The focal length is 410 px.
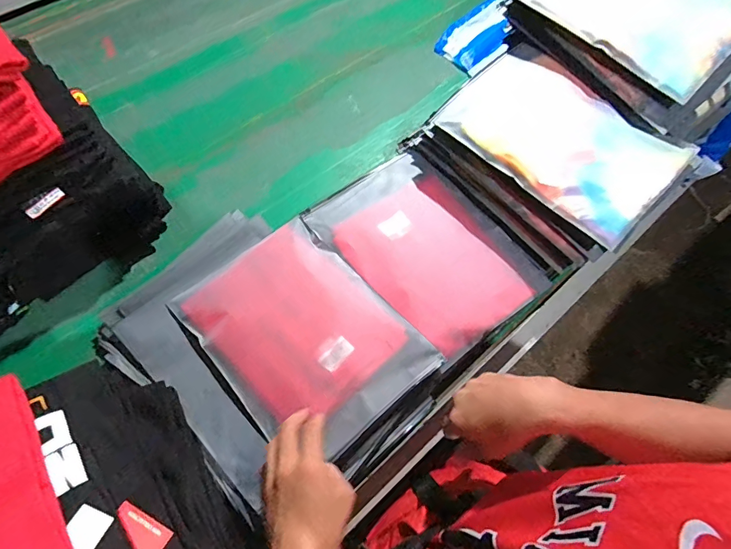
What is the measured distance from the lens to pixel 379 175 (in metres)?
0.747

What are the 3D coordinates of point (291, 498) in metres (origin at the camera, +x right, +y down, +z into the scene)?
(-0.066, 0.199, 0.368)

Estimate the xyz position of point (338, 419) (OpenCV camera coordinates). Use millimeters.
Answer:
(-36, 192, 548)

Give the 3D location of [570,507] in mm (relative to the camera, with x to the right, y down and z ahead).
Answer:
(163, 185, 328)

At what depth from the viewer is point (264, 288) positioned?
0.629 m

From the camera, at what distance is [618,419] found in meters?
0.385

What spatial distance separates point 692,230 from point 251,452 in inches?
87.62

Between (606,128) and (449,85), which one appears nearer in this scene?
(606,128)

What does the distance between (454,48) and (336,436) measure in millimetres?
840

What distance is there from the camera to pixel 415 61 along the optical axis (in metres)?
0.934

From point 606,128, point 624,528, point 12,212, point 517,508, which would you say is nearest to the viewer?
point 624,528

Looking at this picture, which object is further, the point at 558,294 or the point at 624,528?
the point at 558,294

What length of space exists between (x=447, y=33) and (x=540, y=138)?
433 millimetres

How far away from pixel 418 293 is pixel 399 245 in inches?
3.35

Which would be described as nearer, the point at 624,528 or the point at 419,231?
the point at 624,528

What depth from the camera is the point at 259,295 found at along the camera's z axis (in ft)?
2.047

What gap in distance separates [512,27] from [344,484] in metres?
0.778

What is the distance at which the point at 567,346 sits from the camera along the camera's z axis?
1.569 metres

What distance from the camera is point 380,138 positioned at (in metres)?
0.802

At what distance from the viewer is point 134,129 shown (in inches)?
31.65

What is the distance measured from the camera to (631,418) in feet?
1.265

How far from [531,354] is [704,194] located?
122.5cm

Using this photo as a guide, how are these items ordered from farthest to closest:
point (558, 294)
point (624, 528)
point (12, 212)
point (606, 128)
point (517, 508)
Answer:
point (558, 294) > point (606, 128) > point (12, 212) > point (517, 508) > point (624, 528)
